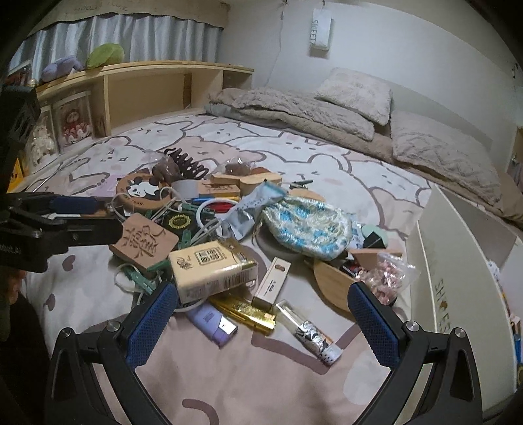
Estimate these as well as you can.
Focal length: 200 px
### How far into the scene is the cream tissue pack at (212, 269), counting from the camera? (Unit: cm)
16.5 cm

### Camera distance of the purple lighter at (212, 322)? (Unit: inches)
6.1 in

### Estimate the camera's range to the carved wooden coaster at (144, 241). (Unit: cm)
20.7 cm

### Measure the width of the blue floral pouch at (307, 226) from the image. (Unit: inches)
4.4 in

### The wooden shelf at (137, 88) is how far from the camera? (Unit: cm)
70.3 cm

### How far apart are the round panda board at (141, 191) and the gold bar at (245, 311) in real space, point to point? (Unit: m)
0.234 m

